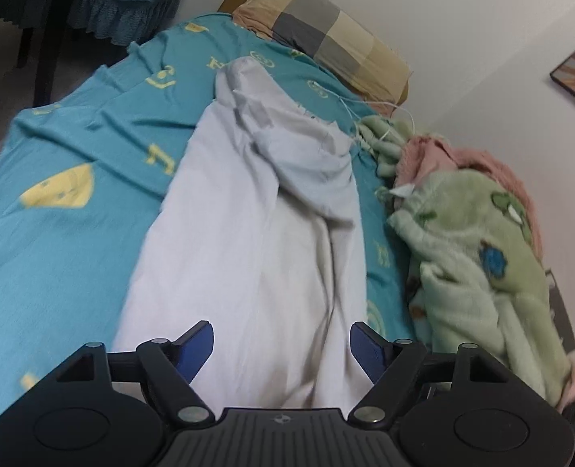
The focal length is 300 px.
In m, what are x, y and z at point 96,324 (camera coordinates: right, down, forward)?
(-0.140, 0.064, 0.180)

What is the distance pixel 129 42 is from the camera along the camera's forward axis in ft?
2.445

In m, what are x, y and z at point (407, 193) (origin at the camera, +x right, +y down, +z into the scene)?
(0.256, -0.089, 0.603)

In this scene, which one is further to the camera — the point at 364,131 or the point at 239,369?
the point at 364,131

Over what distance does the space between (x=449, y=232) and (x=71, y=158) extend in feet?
1.799

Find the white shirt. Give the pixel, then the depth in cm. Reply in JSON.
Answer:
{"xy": [248, 232], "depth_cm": 30.3}

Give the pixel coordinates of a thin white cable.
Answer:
(361, 101)

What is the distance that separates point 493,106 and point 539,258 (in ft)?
2.987

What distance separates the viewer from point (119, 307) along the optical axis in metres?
0.199

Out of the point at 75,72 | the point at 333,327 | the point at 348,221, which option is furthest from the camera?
the point at 75,72

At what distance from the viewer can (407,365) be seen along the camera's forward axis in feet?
0.261

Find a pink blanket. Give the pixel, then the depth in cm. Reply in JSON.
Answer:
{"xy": [477, 164], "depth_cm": 59.5}

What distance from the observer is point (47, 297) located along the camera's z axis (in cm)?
16.4

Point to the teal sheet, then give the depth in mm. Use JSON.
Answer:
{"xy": [50, 252], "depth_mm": 180}

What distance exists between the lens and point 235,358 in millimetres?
218

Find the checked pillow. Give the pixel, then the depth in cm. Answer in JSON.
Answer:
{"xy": [332, 35], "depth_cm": 86.5}

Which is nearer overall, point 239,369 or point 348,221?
point 239,369

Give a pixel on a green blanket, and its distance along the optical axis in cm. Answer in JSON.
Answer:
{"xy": [477, 264], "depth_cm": 40.8}

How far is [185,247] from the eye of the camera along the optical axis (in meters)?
0.250

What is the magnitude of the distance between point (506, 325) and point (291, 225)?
0.362 m

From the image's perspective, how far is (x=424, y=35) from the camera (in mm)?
1013

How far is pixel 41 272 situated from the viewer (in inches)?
6.64

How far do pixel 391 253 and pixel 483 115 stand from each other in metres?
1.051
